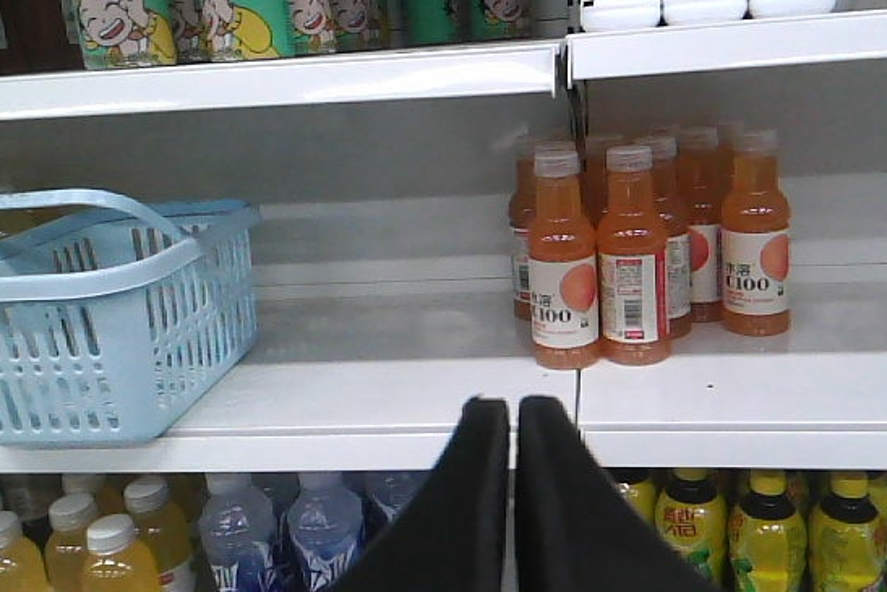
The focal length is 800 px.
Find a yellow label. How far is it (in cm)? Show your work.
Pixel: (767, 547)
Endpoints: (733, 570), (803, 570)
Size in the image = 803 − 733 = 70 px
Physical size ≈ 5.9 cm
Distance from the camera = focal length × physical size / size in the image = 800 × 5.9 / 70 = 67.4 cm
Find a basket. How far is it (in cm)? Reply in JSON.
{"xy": [124, 300], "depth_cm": 60.5}
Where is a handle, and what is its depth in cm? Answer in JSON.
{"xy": [54, 198], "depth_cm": 59.5}
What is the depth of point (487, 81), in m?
0.551
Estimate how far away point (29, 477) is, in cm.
84.6
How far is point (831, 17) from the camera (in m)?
0.516
